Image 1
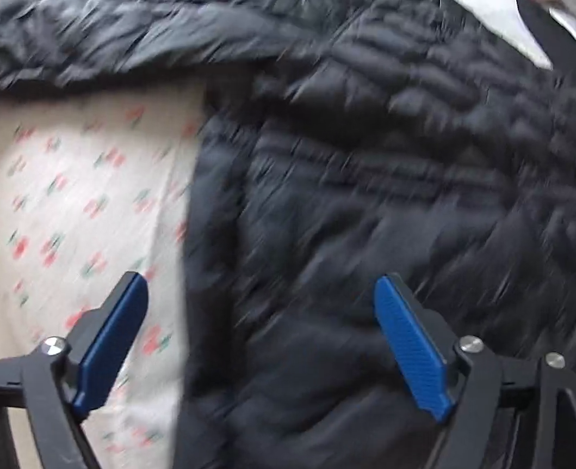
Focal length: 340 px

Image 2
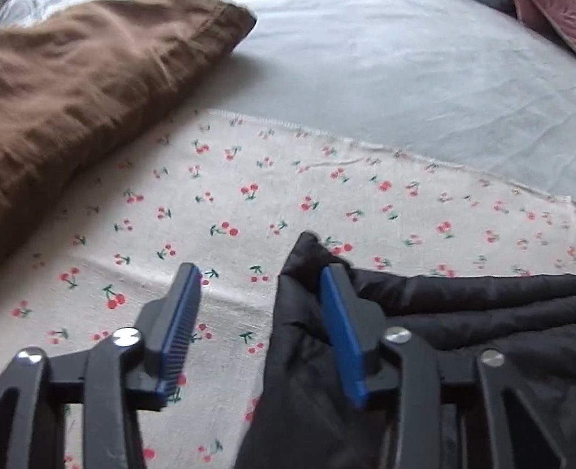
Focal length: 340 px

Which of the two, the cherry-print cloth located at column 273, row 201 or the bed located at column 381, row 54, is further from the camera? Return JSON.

{"result": "bed"}

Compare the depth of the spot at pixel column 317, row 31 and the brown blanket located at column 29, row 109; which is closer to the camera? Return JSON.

{"result": "brown blanket located at column 29, row 109"}

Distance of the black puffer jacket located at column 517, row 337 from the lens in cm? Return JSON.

{"result_cm": 18.2}

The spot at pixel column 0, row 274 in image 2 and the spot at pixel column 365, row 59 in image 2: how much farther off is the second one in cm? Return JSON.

{"result_cm": 23.3}

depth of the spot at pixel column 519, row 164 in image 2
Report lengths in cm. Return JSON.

{"result_cm": 29.6}

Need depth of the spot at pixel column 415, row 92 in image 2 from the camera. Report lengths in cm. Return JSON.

{"result_cm": 35.0}

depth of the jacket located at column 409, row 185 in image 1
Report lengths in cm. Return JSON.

{"result_cm": 23.2}

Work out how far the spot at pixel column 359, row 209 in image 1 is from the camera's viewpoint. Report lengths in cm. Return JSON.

{"result_cm": 21.3}

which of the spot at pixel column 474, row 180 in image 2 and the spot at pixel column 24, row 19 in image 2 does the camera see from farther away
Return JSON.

{"result": "spot at pixel column 24, row 19 in image 2"}

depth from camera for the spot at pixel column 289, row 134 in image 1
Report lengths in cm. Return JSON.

{"result_cm": 23.1}

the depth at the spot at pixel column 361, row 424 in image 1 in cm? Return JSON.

{"result_cm": 15.3}

